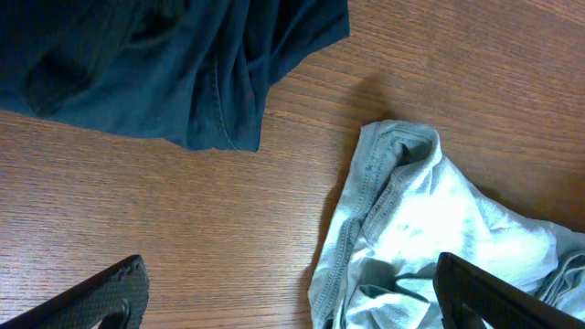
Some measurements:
estimated depth of the cloth at [413, 214]:
187 millimeters
